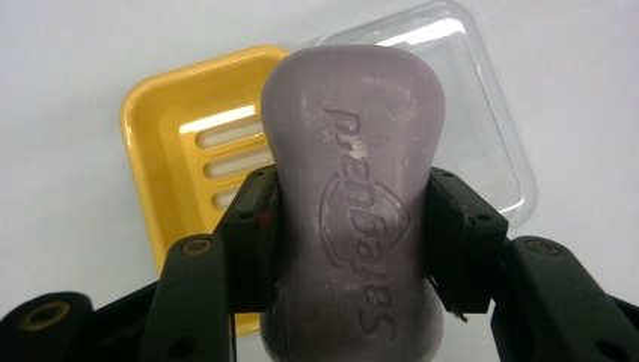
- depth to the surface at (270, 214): 3.1 inches
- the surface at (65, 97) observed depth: 7.4 inches
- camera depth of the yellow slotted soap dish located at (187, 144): 6.9 inches
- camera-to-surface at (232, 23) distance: 7.4 inches
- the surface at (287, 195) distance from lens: 3.3 inches
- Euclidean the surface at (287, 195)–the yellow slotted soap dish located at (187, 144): 4.5 inches
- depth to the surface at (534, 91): 7.3 inches
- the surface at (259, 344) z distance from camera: 7.3 inches
